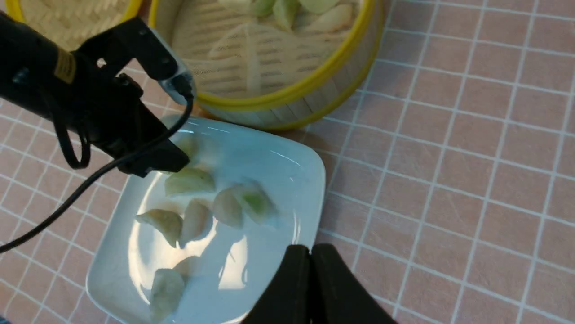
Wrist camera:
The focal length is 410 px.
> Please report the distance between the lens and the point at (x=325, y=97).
42.1 cm
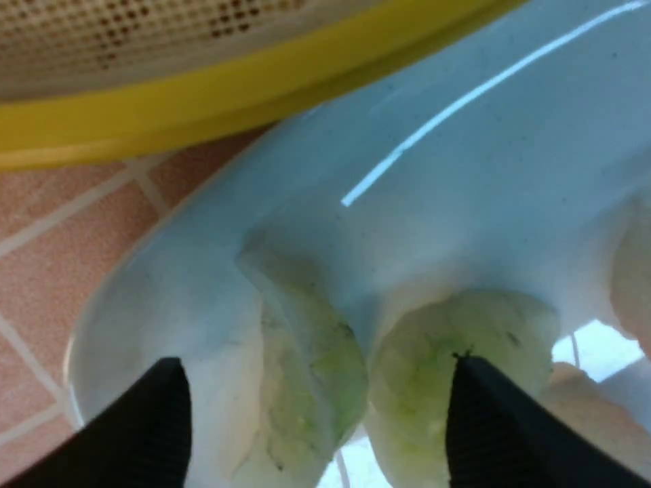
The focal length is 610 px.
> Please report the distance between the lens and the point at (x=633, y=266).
14.3 cm
